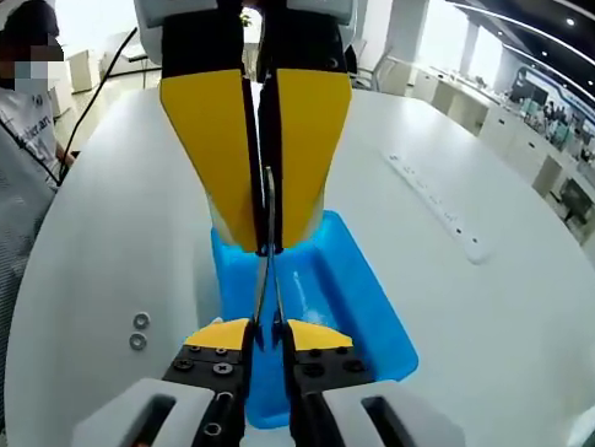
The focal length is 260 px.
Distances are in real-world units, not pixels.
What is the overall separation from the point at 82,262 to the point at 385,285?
330 millimetres

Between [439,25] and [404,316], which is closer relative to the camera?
[404,316]

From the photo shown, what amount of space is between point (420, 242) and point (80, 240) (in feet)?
1.396

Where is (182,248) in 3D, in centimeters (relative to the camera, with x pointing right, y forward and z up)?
(-12.0, 25.3, -2.8)

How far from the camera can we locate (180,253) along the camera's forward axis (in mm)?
248

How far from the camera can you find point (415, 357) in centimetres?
15.4

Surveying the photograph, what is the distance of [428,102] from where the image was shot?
8.455 feet

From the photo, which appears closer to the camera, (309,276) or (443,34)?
(309,276)

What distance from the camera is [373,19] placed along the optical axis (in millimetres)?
3027

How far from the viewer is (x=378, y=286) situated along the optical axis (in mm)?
197

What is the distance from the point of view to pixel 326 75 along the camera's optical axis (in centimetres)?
5.9

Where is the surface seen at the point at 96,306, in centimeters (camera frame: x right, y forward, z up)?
(-18.5, 18.1, -8.3)

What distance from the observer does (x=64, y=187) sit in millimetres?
275

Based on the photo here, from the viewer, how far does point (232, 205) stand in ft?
0.198

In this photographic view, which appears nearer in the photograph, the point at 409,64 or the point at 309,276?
the point at 309,276

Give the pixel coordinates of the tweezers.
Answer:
(265, 274)

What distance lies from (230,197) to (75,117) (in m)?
3.385

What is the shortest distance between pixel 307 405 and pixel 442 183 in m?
0.497
